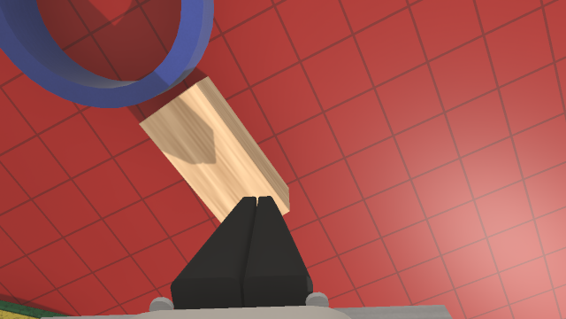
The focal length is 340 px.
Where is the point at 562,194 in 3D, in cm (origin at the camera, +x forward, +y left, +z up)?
(19.9, -16.4, -2.0)

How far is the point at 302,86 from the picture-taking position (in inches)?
6.98

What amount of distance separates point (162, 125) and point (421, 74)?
131 millimetres

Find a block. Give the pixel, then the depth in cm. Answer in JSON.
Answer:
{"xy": [214, 151], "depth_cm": 15.9}

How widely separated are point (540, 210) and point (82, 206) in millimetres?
272

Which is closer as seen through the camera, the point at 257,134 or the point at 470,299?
the point at 257,134

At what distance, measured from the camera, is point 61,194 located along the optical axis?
0.650 ft

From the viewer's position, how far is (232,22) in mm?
167

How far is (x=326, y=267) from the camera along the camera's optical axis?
21.6cm

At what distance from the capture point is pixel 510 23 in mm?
167

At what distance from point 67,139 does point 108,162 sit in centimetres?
2.4

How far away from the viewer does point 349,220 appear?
205 mm

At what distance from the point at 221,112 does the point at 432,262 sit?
0.161 m

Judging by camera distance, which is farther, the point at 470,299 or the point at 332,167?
the point at 470,299

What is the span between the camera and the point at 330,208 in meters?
0.202

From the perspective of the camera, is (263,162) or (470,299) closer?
(263,162)

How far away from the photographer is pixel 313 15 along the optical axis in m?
0.166

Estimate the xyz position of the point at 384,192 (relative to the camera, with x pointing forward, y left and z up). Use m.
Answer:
(0.198, -0.059, -0.019)
